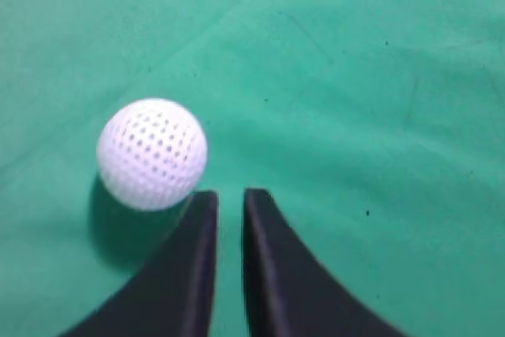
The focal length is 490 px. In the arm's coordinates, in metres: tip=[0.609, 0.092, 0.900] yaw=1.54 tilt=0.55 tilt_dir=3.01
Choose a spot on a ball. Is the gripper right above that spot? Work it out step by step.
Ball: pixel (152, 153)
Going straight down, the gripper lands at: (217, 210)
Gap right in the image ~ -0.024 m
Gap up in the image ~ 0.020 m
Image right, in the arm's axes = (cos(yaw), sin(yaw)) = (cos(1.54), sin(1.54)) = (0.031, 1.000)
Image up, in the arm's axes = (-sin(yaw), cos(yaw)) = (-1.000, 0.031)
Move = gap right * image right + gap up * image up = -0.024 * (0.031, 1.000) + 0.020 * (-1.000, 0.031) = (-0.021, -0.023) m
Target = tip + move = (0.609, 0.092) + (-0.021, -0.023) = (0.588, 0.069) m
Distance to move = sqrt((-0.021)**2 + (-0.023)**2) = 0.031 m
Lined up (within 0.02 m)? 0.031 >= 0.02, so no
